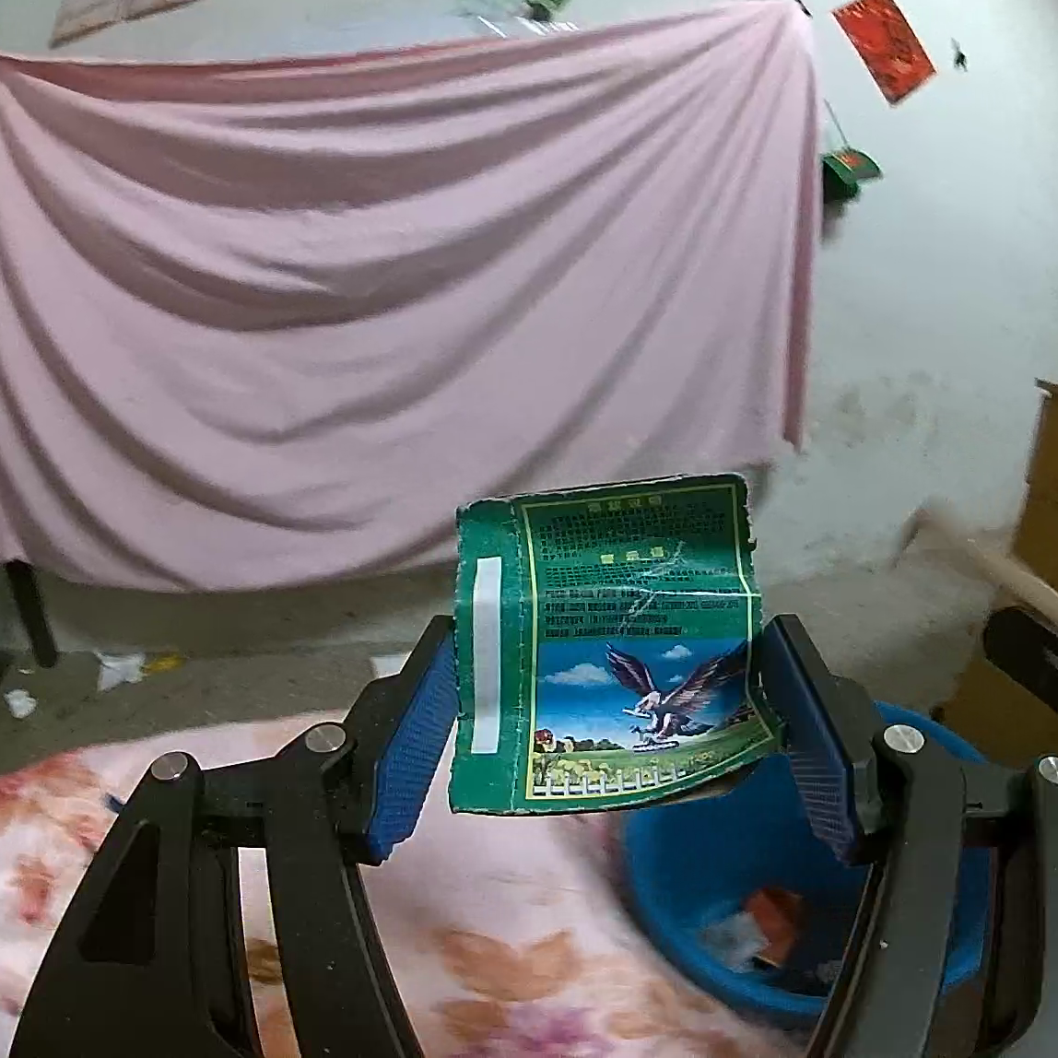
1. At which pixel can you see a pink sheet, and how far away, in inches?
(386, 303), 34 in
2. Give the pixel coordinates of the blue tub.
(778, 902)
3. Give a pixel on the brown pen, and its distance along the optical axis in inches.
not in view
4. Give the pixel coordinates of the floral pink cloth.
(460, 902)
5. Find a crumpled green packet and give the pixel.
(612, 644)
